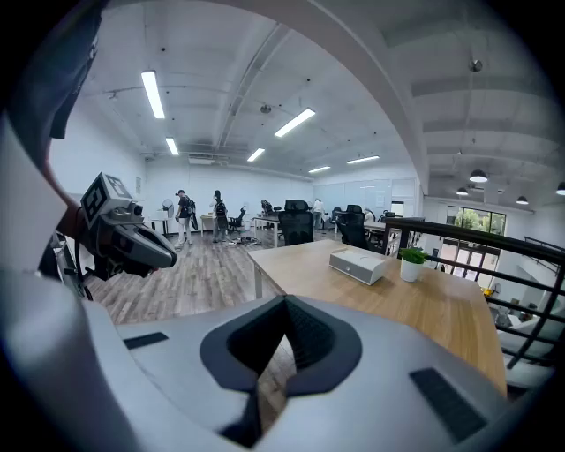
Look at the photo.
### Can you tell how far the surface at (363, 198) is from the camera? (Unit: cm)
508.2 centimeters.

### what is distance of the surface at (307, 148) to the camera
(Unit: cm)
Estimated at 505.7 centimeters.

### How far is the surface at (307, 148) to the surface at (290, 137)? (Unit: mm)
Around 1118 millimeters, point to point.

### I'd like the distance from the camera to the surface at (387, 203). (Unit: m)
Looks like 4.384 meters.

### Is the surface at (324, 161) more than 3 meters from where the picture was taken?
yep

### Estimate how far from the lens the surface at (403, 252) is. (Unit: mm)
I'd estimate 532 millimeters.

